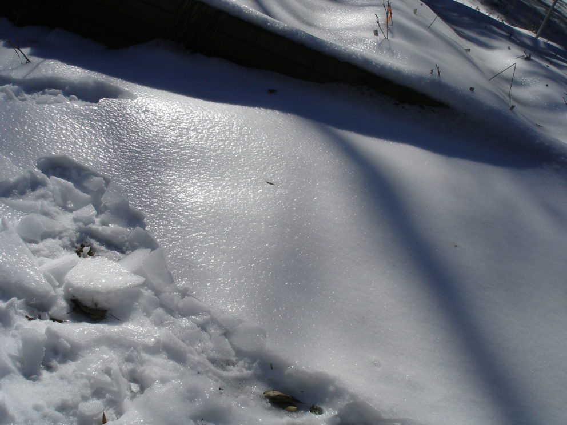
Along the viewing direction, how far away is the surface at (280,266)? Round it. Tell me briefly.
Maybe 146 cm.
Nearer to camera: the small stick in snow at (510,82), or the broken snow chunk at (101,284)? Tell me briefly.
Should be the broken snow chunk.
Looking at this photo, what's the depth of the surface at (328,346)? Round it. Answer in a sentence.
The surface at (328,346) sits about 134 cm away.
Which one is deeper in the image, the surface at (498,311) or the surface at (123,57)? Answer in a sentence.
The surface at (123,57), it's more distant.
